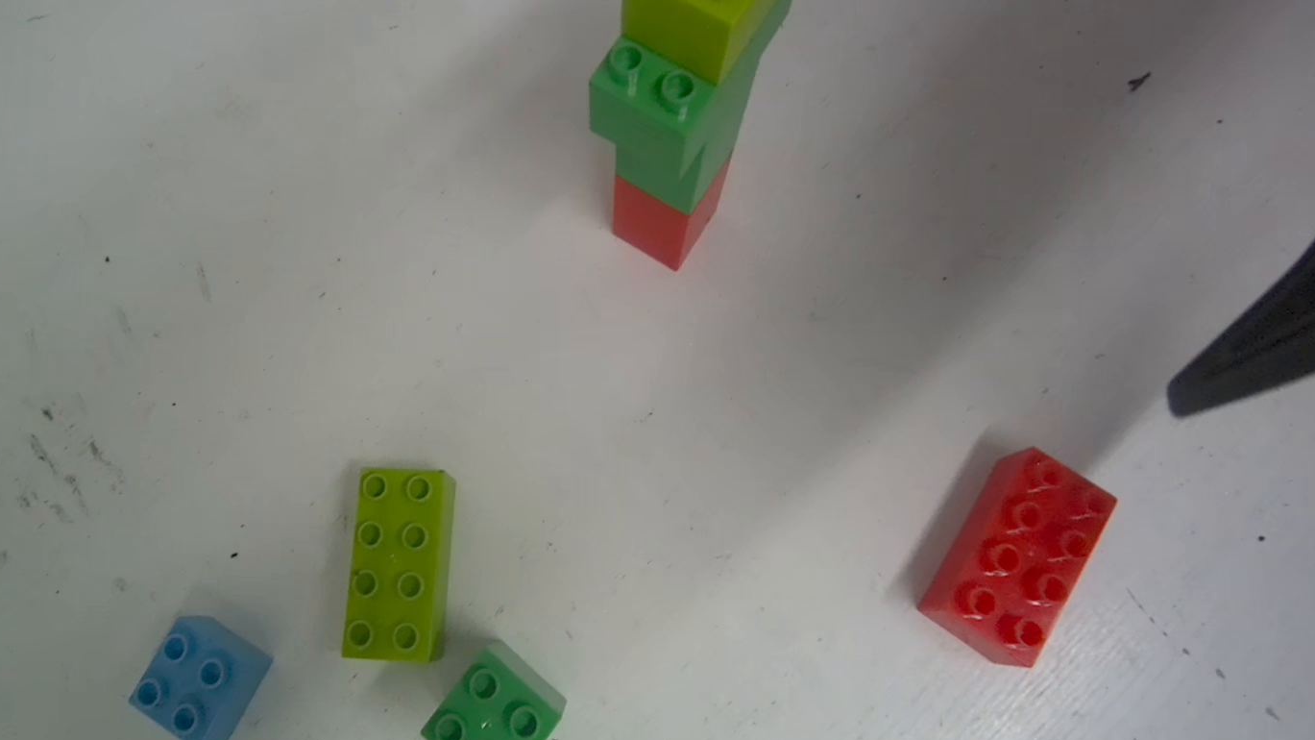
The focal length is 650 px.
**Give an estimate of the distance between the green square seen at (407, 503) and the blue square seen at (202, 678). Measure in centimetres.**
around 8.9cm

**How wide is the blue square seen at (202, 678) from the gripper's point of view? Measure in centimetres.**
around 3.5cm

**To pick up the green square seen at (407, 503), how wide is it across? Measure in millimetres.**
around 34mm

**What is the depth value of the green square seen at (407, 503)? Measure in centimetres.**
around 23.3cm

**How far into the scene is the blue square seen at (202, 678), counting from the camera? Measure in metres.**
around 0.222m

